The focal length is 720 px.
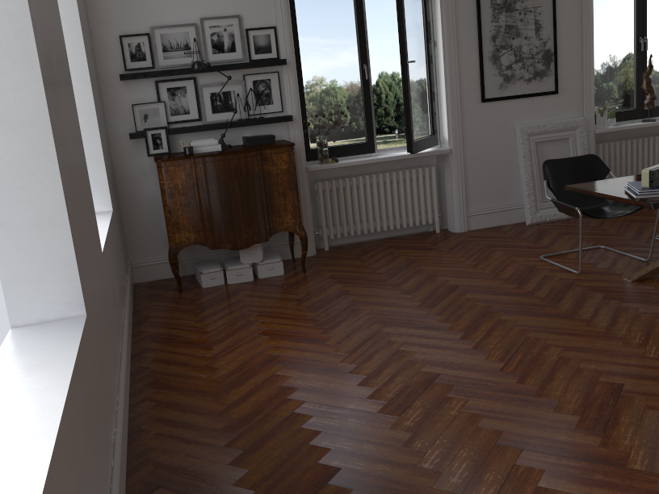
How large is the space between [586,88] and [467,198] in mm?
1760

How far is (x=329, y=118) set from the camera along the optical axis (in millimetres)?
7362

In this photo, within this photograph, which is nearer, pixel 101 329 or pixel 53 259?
pixel 53 259

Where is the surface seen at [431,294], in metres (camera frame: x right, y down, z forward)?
(0.81, 0.37, 5.67)

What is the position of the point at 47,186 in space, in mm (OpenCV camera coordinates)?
(-1123, -239, 2856)

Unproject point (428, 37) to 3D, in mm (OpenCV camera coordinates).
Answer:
(1018, -2155, 7358)

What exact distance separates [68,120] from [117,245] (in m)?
2.30

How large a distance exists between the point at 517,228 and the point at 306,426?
4559 mm

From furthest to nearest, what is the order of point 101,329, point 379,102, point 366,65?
point 379,102 → point 366,65 → point 101,329

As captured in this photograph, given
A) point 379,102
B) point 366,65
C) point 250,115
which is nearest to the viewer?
point 250,115

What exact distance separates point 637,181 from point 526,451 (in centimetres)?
296

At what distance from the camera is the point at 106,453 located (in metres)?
2.93

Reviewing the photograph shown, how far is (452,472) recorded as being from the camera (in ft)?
10.4

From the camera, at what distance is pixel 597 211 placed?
19.8 feet

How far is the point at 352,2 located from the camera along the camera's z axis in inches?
283

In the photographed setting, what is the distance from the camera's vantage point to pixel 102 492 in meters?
2.65

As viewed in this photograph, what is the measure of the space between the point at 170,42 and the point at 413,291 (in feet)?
10.4

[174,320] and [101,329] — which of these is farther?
[174,320]

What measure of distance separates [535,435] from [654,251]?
3475 millimetres

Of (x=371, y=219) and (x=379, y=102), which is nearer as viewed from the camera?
(x=371, y=219)

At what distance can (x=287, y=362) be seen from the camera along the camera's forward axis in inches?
181

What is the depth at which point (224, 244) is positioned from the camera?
20.9 feet

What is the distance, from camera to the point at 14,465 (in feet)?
5.89
